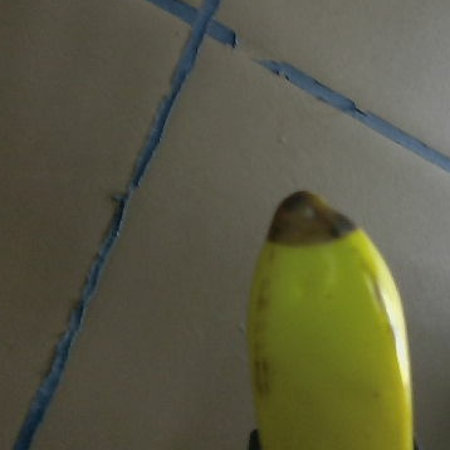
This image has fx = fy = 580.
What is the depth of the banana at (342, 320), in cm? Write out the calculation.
True span ≈ 3.7 cm
Edge pixels: (248, 325), (404, 318)
Span in pixels = √((404 - 248)² + (325 - 318)²) = 156 px
Distance = focal length × true span / span in pixels = 580 × 3.7 / 156 = 13.8 cm
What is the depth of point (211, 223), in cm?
36.5
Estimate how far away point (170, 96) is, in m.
0.340
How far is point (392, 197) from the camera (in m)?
0.443
